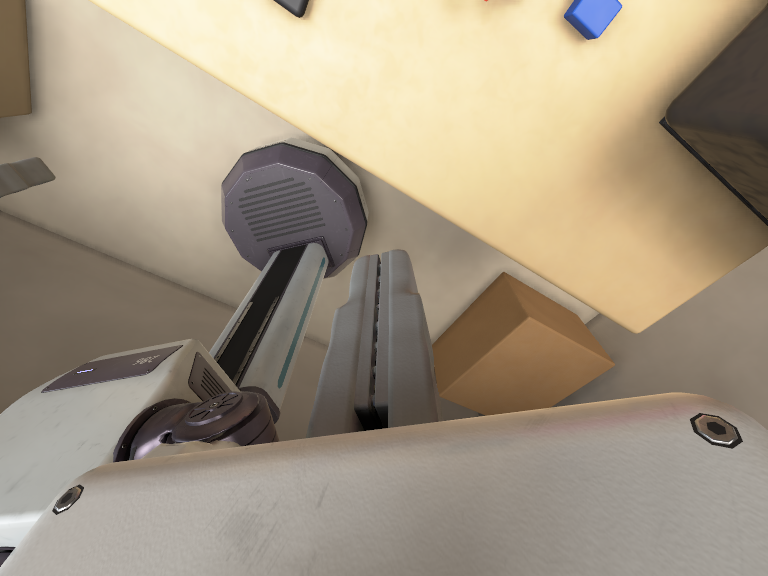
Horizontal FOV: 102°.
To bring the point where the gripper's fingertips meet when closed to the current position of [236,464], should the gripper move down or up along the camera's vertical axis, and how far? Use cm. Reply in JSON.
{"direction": "down", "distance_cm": 4.4}

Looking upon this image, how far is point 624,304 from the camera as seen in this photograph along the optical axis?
682 mm

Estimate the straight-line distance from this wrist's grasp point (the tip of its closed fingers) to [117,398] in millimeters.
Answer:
426

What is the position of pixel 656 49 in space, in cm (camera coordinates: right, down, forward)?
(37.8, -33.1, 42.9)

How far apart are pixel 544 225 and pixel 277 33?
1.734 feet

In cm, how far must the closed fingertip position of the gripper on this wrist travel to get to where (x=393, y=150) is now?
42.1

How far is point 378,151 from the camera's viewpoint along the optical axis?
511 millimetres

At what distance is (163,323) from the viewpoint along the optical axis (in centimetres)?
138.9

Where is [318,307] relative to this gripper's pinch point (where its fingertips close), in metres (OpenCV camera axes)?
(-0.351, 0.120, 1.506)

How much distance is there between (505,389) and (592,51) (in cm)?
134.8

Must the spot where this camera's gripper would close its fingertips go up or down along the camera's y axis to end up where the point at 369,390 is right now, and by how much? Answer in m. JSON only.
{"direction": "down", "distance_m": 0.039}

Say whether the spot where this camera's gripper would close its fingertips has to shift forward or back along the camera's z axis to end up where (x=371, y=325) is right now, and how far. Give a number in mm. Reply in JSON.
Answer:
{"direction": "back", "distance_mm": 57}

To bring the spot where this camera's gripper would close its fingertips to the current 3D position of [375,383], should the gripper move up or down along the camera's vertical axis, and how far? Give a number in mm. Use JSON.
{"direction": "down", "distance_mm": 38}

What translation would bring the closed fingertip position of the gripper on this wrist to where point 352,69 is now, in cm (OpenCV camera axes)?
(-4.7, -30.1, 30.3)

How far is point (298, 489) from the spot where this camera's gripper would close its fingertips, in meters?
0.112

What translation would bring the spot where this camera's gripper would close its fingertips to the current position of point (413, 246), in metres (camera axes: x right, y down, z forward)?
(0.136, -0.177, 1.288)

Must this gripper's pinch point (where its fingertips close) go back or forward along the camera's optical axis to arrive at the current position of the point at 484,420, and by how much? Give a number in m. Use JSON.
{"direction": "back", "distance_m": 0.099}

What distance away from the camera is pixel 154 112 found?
1.138 meters

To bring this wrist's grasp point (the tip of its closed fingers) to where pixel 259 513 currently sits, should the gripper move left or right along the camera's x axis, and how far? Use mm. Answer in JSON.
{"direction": "left", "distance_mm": 18}

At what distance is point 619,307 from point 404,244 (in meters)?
0.891
